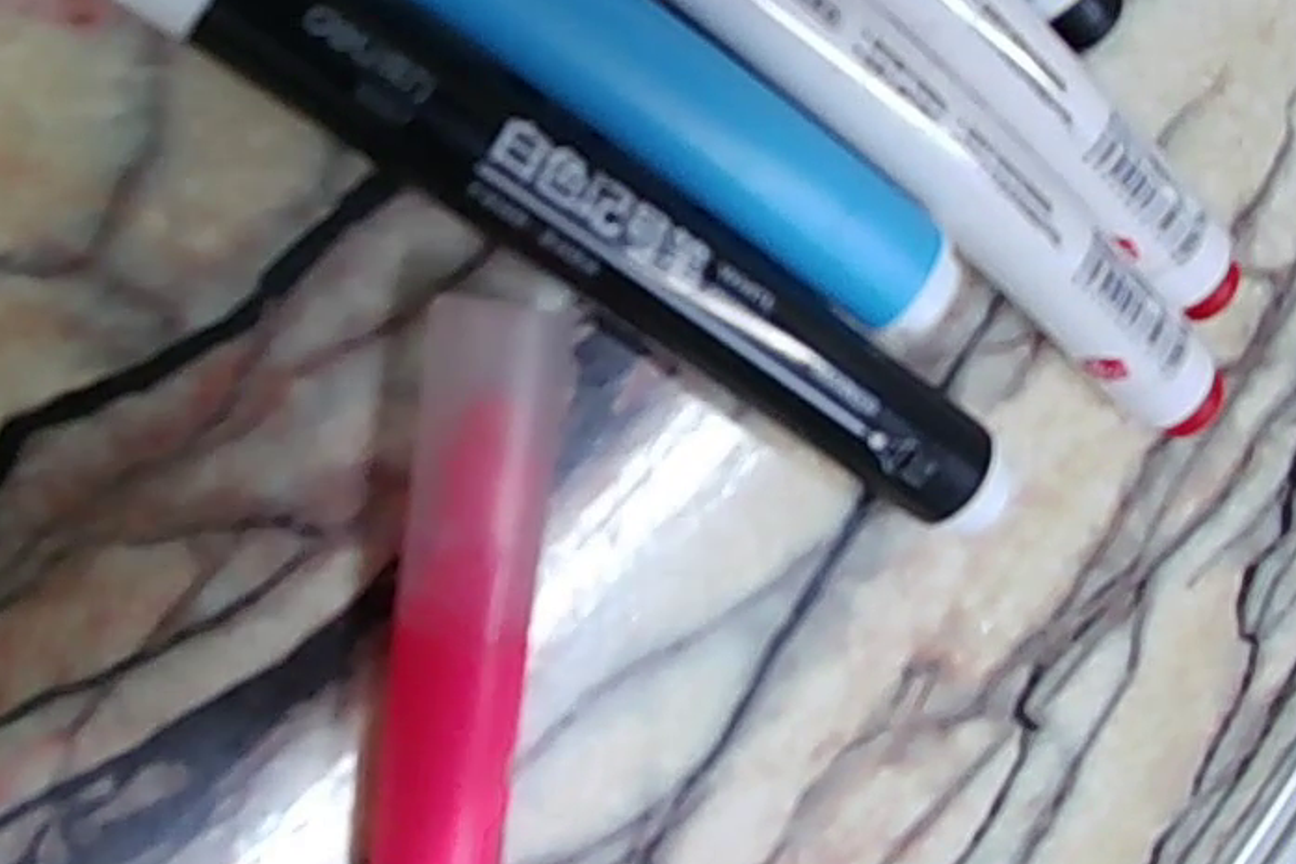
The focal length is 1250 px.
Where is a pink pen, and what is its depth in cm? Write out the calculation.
Location: (501, 357)
Edges: (371, 780), (508, 796)
Apparent span = √((508 - 371)² + (796 - 780)²) = 138 px
Real span ≈ 1.5 cm
Distance from the camera = focal length × real span / apparent span = 1250 × 1.5 / 138 = 13.6 cm
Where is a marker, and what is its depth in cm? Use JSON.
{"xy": [268, 0], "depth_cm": 11.4}
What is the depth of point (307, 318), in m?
0.131
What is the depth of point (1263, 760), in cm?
20.1
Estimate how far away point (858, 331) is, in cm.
15.4
